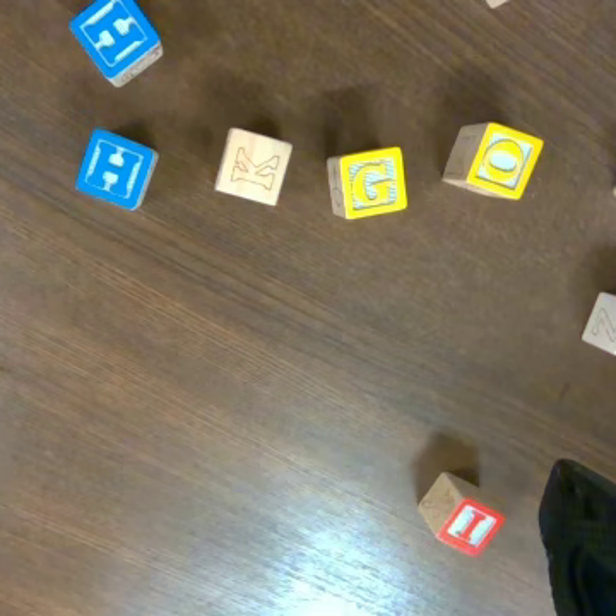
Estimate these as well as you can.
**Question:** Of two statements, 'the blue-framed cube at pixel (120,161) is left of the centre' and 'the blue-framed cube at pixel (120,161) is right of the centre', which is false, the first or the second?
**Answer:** the second

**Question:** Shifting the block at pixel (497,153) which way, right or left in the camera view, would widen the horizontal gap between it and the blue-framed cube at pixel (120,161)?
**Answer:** right

